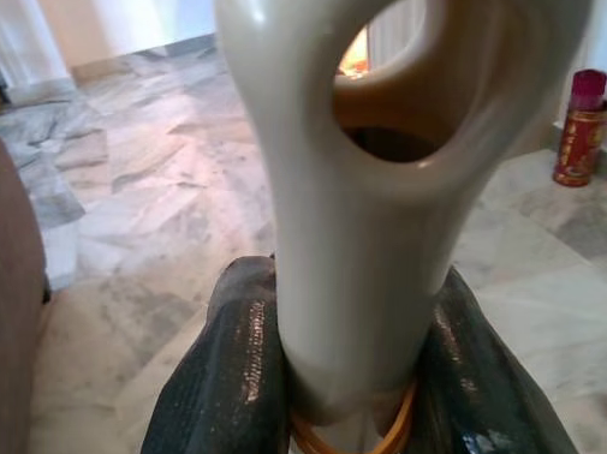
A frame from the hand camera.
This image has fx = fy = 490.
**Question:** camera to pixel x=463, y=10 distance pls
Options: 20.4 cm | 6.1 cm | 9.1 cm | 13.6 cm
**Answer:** 6.1 cm

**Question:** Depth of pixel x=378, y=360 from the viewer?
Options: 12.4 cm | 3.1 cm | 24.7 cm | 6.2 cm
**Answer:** 6.2 cm

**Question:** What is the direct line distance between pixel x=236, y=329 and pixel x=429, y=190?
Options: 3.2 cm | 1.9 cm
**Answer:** 3.2 cm

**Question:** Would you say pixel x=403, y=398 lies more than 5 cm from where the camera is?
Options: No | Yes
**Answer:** Yes

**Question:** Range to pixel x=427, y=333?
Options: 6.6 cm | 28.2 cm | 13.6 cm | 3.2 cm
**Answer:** 6.6 cm

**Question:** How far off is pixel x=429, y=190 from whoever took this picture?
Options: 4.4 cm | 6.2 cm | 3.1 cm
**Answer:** 6.2 cm

